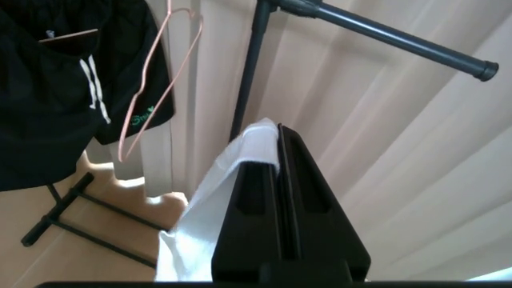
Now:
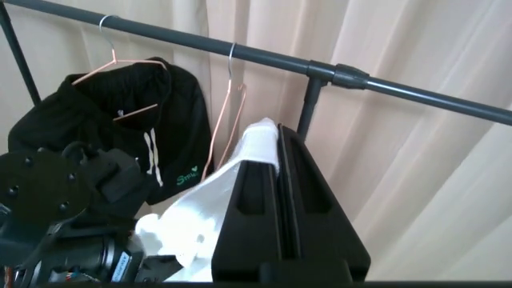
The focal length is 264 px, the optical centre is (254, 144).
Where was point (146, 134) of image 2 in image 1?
[82, 61]
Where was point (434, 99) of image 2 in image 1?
[388, 35]
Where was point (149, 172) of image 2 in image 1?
[92, 106]
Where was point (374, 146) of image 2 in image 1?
[335, 95]
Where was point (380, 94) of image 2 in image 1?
[347, 37]
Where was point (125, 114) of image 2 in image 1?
[56, 36]
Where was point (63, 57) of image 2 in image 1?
out of view
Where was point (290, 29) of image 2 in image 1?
out of view
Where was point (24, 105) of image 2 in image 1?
out of view
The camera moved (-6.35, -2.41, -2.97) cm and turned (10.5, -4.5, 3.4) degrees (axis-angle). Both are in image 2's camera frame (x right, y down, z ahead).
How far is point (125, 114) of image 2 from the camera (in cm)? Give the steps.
In image 1: (56, 36)
Lens distortion: small
Without the rotation = (56, 36) rotated by (-10.5, 4.5, -3.4) degrees = (91, 103)
Shift in x = 91 - 125 = -34 px
Pixels from centre = 91 - 254 = -163 px
Depth = (focal length * move right - pixels from centre * move ahead) / shift = (264 * (-6.35) - (-163) * (-2.97)) / (-34) = (-1676.4 - 484.11) / (-34) = -2160.51 / (-34) = 63.5 cm
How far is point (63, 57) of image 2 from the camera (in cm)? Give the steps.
In image 1: out of view, so can't triangulate
Estimated depth: about 96.8 cm
